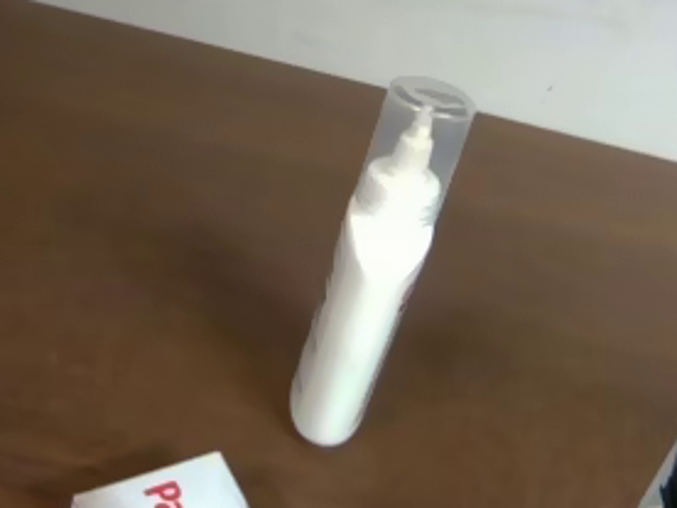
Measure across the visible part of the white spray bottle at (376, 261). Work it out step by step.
Physical size ~ 2.8 cm
Edge pixels: (337, 249), (416, 275)
Size in the image = sqrt((416 - 337)**2 + (275 - 249)**2) = 83 px
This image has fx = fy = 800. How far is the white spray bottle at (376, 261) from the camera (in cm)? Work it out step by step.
Depth = focal length * physical size / size in the image = 800 * 2.8 / 83 = 27.0 cm
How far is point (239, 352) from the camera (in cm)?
34.8
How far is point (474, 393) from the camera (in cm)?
35.7
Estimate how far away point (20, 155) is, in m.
0.444
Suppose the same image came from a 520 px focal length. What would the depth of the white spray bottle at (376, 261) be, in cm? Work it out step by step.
Depth = focal length * physical size / size in the image = 520 * 2.8 / 83 = 17.5 cm
